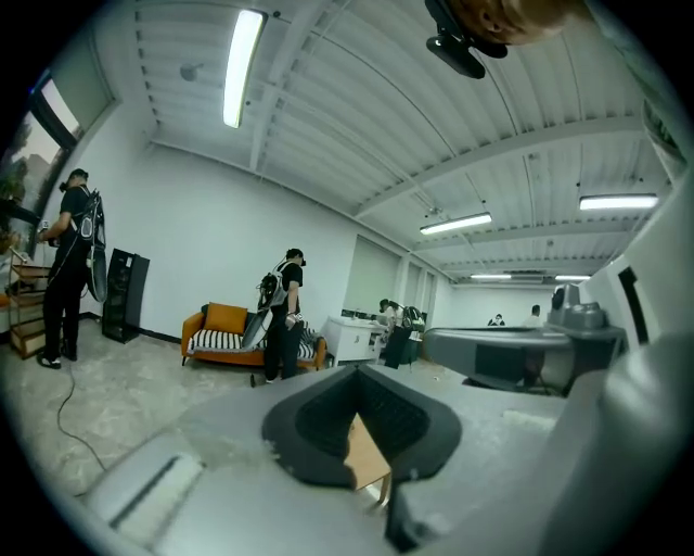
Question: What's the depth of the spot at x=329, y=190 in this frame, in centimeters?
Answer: 251.2 centimeters

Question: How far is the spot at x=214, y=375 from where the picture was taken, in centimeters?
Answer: 129.6 centimeters

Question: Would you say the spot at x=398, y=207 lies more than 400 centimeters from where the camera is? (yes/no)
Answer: No

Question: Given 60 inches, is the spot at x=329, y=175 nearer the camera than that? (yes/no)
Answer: No

